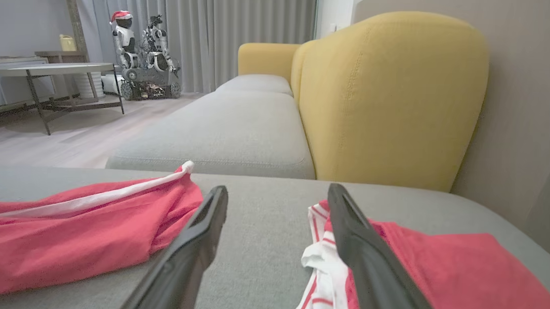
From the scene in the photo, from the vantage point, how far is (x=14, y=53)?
2262mm

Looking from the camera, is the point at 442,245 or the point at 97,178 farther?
the point at 97,178

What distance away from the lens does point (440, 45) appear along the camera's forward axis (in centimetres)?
47.1

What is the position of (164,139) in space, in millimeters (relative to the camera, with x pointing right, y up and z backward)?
(-306, 42, -695)

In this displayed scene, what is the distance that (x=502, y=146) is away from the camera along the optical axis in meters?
0.484

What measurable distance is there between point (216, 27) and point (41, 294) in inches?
149.67

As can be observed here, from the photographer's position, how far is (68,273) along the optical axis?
0.700ft

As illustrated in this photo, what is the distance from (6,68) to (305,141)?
2.271 m

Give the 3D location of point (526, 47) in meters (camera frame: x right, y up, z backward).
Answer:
(0.459, 0.197, -0.448)

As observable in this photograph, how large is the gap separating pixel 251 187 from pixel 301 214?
0.112 m

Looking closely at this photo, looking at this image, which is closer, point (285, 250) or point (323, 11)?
point (285, 250)

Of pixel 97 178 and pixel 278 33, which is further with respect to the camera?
pixel 278 33

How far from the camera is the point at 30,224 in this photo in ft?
0.779

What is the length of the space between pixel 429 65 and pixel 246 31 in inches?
135.39

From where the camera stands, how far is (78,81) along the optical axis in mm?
2937

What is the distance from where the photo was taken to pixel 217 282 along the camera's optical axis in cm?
23.1

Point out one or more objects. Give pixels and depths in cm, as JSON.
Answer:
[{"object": "table", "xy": [51, 72], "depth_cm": 172.1}, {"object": "striped garment", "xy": [66, 244], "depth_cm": 22.8}]

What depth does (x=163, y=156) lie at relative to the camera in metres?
0.637
